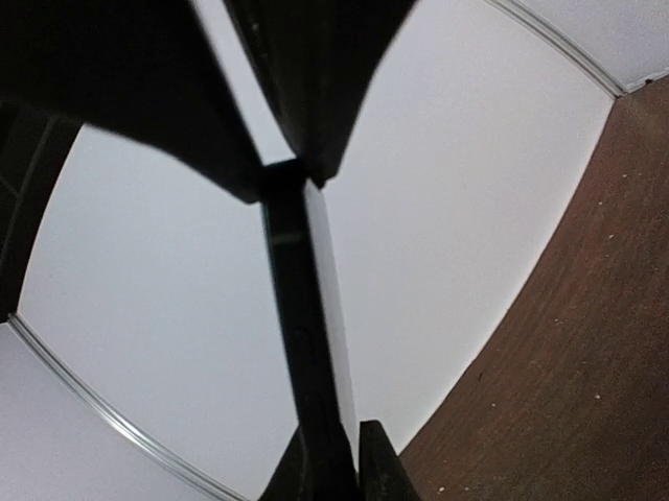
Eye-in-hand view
Pixel (391, 391) is how far from the camera in centimetres? No need to be exact. Answer in a sentence.
Answer:
Pixel (391, 391) sits about 61 cm away.
Which one is less deep in the scene, pixel (524, 321) or pixel (310, 434)? Tell me briefly.
Answer:
Pixel (310, 434), by the look of it.
Please report the distance between the lens and pixel (428, 367). [centimetres] No need to be exact. Tell me briefly.
Answer:
Estimated at 60 cm.
